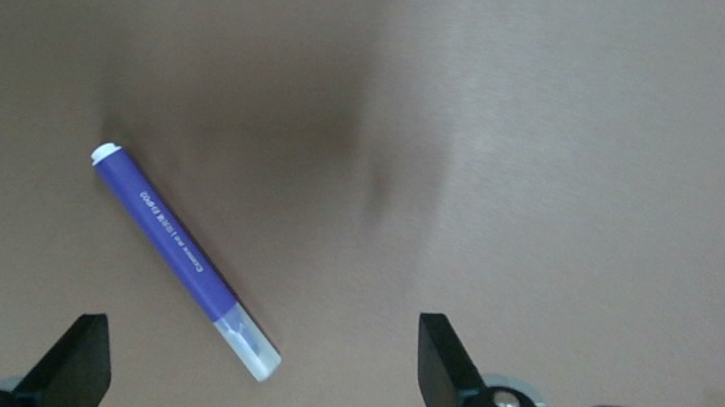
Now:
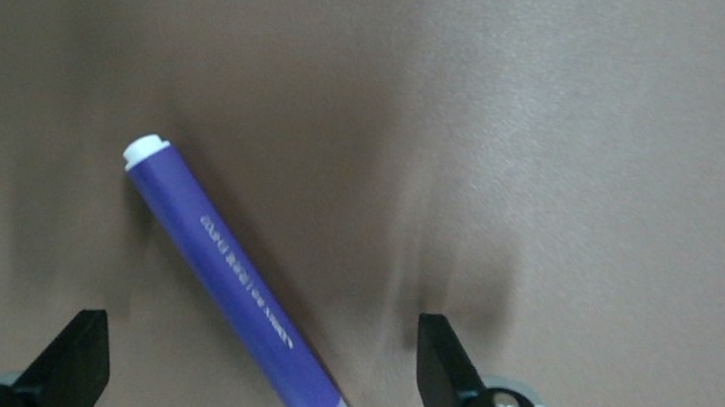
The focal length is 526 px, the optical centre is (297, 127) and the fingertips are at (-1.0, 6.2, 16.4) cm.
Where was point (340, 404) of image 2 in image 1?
[236, 305]
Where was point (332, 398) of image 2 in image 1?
[230, 302]
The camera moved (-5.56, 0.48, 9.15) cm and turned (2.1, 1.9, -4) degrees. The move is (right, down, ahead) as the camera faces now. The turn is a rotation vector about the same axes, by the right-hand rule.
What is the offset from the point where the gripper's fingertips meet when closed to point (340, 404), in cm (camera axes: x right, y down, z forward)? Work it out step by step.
Same point in image 1: (236, 305)
Lens distortion: small
Corrected for the turn = (236, 305) rotated by (-2.1, -1.9, 4) degrees = (204, 322)
Shift in x = 204 - 340 = -136 px
Pixels from centre = 204 - 297 = -93 px
Depth = (focal length × move right - pixels from centre × move ahead) / shift = (526 × (-5.56) - (-93) × 9.15) / (-136) = (-2924.56 - (-850.95)) / (-136) = -2073.61 / (-136) = 15.2 cm
Right of the camera = (x - centre x) × depth / focal length = (340 - 297) × 15.2 / 526 = 1.2 cm
Down from the camera = (y - centre y) × depth / focal length = (404 - 127) × 15.2 / 526 = 8.0 cm
From the fingertips = (right, down, depth) - fingertips = (1.2, 8.0, 15.2) - (-1.0, 6.2, 16.4) = (2.2, 1.8, -1.2) cm
Between the fingers? no
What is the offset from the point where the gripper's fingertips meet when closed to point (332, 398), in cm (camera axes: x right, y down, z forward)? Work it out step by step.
Same point in image 1: (230, 302)
Lens distortion: small
Corrected for the turn = (230, 302) rotated by (-2.1, -1.9, 4) degrees = (198, 319)
Shift in x = 198 - 332 = -134 px
Pixels from centre = 198 - 297 = -99 px
Depth = (focal length × move right - pixels from centre × move ahead) / shift = (526 × (-5.56) - (-99) × 9.15) / (-134) = (-2924.56 - (-905.85)) / (-134) = -2018.71 / (-134) = 15.1 cm
Right of the camera = (x - centre x) × depth / focal length = (332 - 297) × 15.1 / 526 = 1.0 cm
Down from the camera = (y - centre y) × depth / focal length = (398 - 127) × 15.1 / 526 = 7.8 cm
From the fingertips = (right, down, depth) - fingertips = (1.0, 7.8, 15.1) - (-1.0, 6.2, 16.4) = (2.0, 1.6, -1.3) cm
Between the fingers? maybe
